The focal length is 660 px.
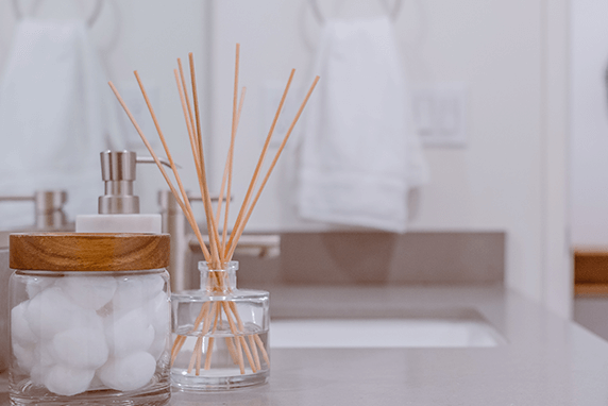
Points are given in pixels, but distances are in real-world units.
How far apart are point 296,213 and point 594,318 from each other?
74cm

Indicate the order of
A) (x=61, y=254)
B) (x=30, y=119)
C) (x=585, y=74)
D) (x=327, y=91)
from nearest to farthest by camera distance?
1. (x=61, y=254)
2. (x=30, y=119)
3. (x=327, y=91)
4. (x=585, y=74)

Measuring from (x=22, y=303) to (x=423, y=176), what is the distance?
96cm

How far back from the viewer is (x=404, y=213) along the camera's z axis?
128 centimetres

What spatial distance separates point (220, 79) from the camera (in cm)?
140

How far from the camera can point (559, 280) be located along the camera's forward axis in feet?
4.52

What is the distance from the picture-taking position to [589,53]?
2.41 meters

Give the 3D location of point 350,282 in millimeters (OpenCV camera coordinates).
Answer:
(96, 164, 1369)

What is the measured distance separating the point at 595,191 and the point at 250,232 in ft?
5.48

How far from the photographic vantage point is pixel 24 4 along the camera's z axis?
948 mm

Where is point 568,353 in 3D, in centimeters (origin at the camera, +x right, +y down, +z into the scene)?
(27, 15, 67)

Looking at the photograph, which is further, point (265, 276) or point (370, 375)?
point (265, 276)

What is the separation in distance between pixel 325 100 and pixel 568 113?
51 centimetres

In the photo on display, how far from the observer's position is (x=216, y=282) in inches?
21.8

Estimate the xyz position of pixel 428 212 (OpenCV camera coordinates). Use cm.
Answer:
(26, 2, 138)

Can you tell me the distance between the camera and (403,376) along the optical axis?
22.9 inches

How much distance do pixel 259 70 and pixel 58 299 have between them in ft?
3.27

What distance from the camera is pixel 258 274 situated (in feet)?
4.46

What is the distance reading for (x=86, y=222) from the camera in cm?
54

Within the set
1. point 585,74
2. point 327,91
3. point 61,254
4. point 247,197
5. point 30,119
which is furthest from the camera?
point 585,74

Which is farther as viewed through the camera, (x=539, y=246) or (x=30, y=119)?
(x=539, y=246)

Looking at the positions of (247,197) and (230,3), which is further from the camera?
(230,3)

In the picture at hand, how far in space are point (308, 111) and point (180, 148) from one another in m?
0.29
